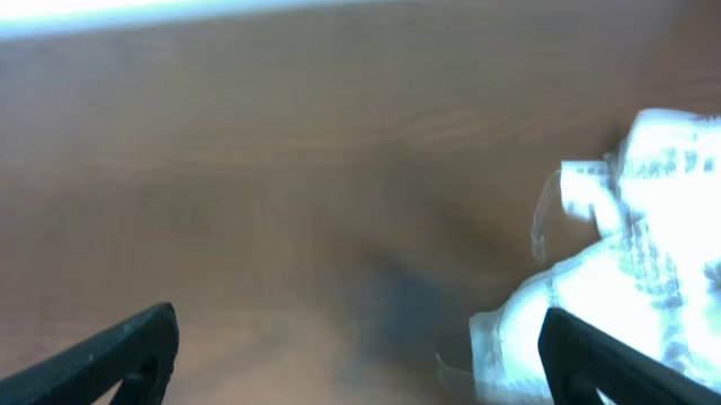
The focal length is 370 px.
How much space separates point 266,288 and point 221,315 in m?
0.040

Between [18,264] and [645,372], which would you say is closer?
[645,372]

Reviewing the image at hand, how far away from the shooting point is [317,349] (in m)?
0.273

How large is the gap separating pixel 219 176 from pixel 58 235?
15.9 centimetres

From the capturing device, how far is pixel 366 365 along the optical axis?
0.265m

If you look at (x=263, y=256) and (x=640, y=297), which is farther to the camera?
(x=263, y=256)

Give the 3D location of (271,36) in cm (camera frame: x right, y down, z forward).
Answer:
(-12.3, -23.1, 50.8)

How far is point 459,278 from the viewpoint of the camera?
0.971 ft

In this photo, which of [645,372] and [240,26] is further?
[240,26]

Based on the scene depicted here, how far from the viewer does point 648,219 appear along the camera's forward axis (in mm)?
264

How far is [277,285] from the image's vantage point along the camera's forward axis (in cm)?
30.4

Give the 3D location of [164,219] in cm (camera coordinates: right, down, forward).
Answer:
(-18.8, 1.6, 34.9)

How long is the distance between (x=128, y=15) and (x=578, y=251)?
69.7cm

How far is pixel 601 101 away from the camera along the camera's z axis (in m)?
0.393

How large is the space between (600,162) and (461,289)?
0.615 ft

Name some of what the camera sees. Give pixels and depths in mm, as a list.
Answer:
- leaf cloth (634,259): 265 mm

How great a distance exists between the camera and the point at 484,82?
0.423 m

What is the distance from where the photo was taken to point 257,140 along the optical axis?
0.399 meters
